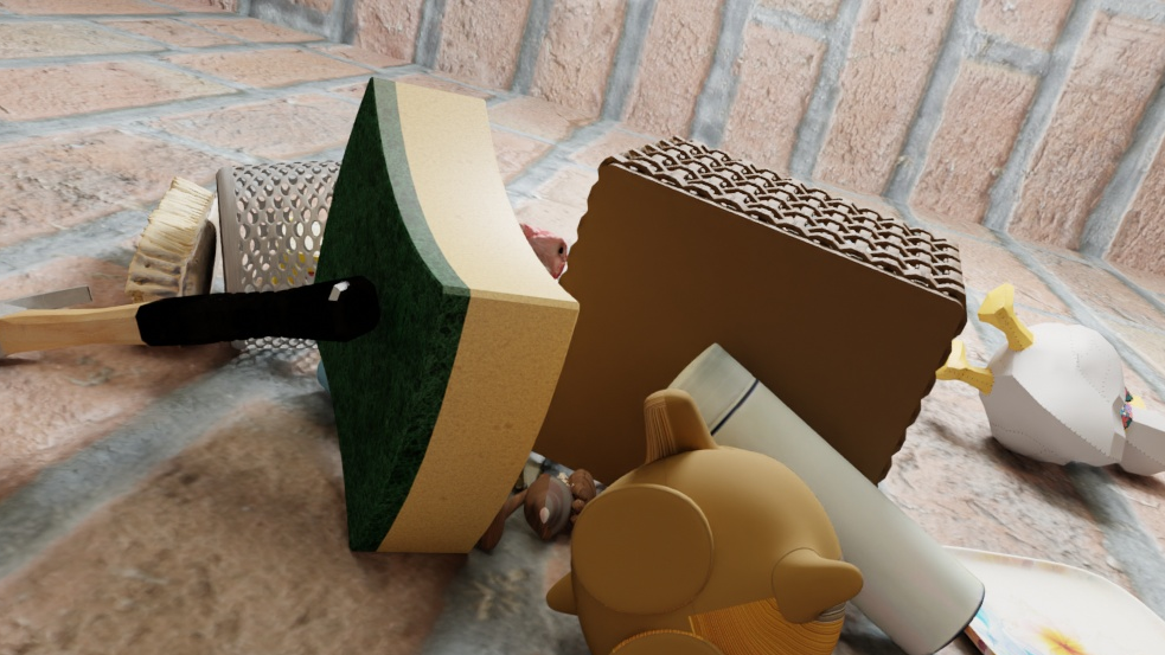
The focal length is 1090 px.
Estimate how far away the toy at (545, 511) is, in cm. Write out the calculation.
Edge pixels: (481, 551), (589, 473)
Real span ≈ 8.7 cm
Span in the image = sqrt((589 - 481)^2 + (551 - 473)^2) = 133 px
Depth = focal length * real span / span in the image = 1090 * 8.7 / 133 = 71.3 cm
